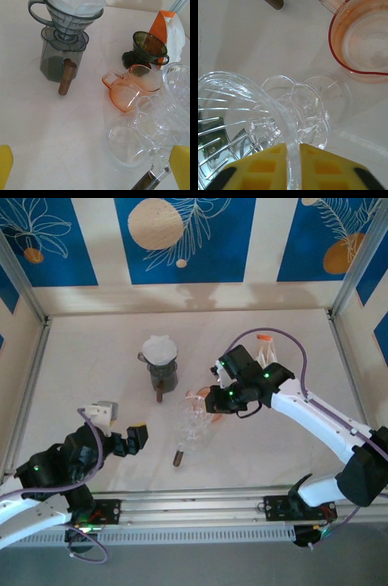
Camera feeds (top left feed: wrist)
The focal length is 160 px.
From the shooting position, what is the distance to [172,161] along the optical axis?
0.309ft

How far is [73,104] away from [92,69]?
0.411 feet

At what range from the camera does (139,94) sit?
0.323 meters

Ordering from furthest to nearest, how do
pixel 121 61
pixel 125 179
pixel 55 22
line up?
pixel 121 61 → pixel 125 179 → pixel 55 22

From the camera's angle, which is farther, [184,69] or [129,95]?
[129,95]

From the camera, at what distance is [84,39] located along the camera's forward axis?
12.83 inches

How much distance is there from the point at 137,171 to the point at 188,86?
18.6 cm

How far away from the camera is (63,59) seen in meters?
0.309

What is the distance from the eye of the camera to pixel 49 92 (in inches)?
13.51

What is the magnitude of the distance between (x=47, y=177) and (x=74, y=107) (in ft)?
0.472

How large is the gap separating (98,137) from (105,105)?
83 mm

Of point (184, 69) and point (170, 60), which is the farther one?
point (170, 60)

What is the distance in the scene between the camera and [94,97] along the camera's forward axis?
0.375m

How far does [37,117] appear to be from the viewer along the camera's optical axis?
0.302m

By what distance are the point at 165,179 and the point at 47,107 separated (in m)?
0.278

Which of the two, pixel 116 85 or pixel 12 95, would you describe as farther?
pixel 116 85

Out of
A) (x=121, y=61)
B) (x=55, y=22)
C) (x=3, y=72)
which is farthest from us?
(x=121, y=61)

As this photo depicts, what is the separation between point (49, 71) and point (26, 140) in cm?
15.0

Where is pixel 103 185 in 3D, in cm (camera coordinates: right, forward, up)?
(1.4, 27.4, -15.8)

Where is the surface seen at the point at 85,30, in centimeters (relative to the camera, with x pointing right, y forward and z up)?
(-3.1, 51.6, 21.2)

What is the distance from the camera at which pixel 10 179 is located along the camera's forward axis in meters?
0.235

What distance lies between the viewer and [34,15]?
0.850ft

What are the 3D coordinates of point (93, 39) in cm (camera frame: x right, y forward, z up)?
(-0.4, 50.2, 17.6)
